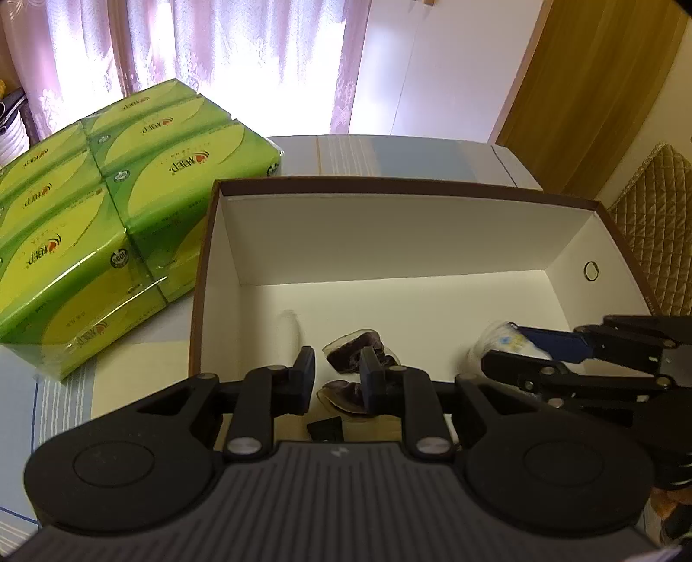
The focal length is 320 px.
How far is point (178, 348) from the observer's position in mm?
232

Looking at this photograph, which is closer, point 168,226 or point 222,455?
point 222,455

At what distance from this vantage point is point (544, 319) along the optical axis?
0.951 ft

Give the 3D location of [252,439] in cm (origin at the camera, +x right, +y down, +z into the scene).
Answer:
(-1.9, 3.6, 6.1)

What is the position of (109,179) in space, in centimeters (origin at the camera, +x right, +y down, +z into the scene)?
(-18.0, -7.5, 19.6)

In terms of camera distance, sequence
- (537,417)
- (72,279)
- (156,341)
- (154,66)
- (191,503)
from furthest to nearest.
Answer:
(154,66) → (156,341) → (72,279) → (537,417) → (191,503)

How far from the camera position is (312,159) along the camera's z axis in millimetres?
387

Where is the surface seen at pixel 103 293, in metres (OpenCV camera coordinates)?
(-0.162, 0.012, 0.177)

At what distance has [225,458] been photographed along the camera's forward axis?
55mm

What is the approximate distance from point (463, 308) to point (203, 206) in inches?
9.36

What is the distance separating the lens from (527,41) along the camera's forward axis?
0.34 meters

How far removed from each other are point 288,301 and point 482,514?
0.785 ft

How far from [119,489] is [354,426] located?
7.66 inches

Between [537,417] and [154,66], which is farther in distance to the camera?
[154,66]

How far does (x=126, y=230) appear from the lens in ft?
0.57

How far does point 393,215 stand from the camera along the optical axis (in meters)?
0.22

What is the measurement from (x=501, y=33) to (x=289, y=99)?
3.147 feet

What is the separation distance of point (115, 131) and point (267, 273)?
212 mm

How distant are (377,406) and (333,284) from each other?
0.627ft

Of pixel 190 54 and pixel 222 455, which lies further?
pixel 190 54

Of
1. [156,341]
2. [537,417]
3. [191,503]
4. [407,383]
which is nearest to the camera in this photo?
[191,503]

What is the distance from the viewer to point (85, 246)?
0.16 meters

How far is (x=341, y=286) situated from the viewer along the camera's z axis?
0.28 metres
